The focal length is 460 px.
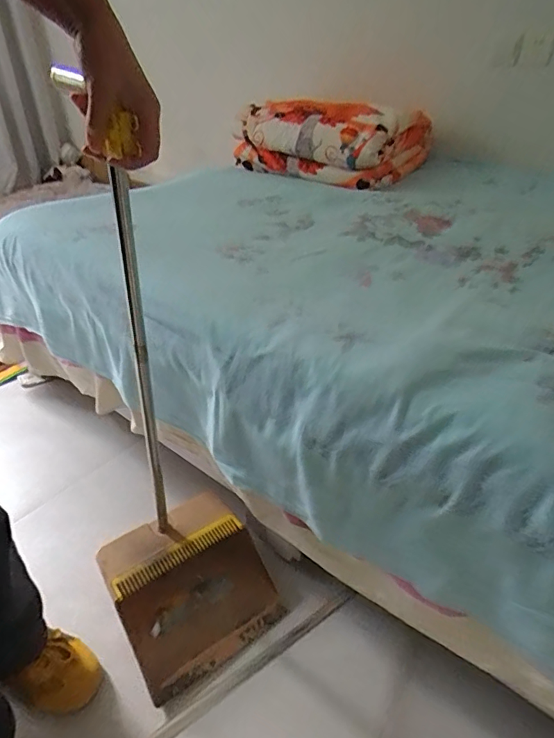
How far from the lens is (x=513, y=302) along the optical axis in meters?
0.871

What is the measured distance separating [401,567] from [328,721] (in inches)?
10.70

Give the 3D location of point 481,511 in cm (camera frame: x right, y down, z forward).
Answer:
(23.7, 16.6, 52.9)

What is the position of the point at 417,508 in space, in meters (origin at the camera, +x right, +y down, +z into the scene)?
(0.179, 0.178, 0.580)

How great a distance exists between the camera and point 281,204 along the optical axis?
1343 mm

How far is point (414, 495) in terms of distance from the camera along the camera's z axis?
0.575 metres

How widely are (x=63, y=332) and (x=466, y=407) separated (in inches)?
34.33

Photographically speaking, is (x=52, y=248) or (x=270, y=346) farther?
(x=52, y=248)

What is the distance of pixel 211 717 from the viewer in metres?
0.673

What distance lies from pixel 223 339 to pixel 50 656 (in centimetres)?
56.8

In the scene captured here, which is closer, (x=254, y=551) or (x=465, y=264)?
(x=254, y=551)

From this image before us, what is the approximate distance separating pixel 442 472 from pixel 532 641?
218mm

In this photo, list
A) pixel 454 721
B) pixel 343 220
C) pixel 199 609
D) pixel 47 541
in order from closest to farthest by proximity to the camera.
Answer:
pixel 454 721 → pixel 199 609 → pixel 47 541 → pixel 343 220

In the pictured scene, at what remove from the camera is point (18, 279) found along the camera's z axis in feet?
3.692

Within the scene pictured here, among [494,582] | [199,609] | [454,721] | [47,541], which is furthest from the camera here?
[47,541]

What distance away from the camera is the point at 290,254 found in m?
1.057

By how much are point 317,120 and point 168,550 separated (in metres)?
1.397

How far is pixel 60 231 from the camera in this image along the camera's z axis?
1.122 meters

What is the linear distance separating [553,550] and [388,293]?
53.3 centimetres

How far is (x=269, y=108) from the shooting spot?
5.307ft

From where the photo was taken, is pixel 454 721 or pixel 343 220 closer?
pixel 454 721

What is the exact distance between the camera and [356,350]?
2.240ft

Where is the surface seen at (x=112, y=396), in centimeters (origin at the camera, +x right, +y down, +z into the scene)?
(-38.5, 6.4, 106.5)
